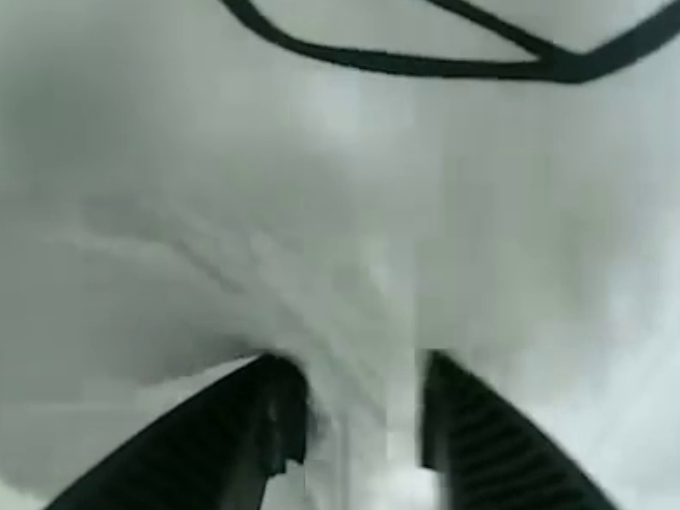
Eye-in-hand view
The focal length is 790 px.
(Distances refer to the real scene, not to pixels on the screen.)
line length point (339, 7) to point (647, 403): 10.0 centimetres
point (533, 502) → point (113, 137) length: 8.8 centimetres
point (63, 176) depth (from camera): 13.7 centimetres
